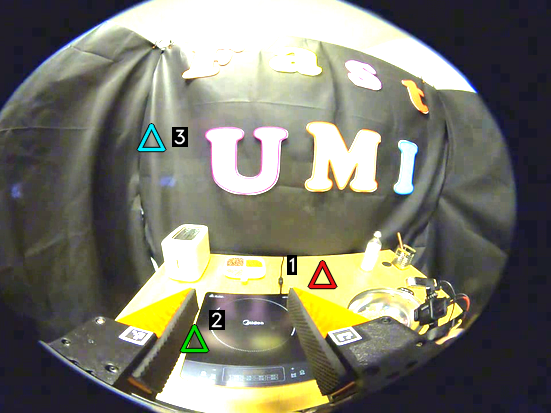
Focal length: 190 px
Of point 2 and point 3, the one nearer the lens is point 2.
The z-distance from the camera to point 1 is 65.2 cm.
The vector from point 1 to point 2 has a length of 52.0 cm.
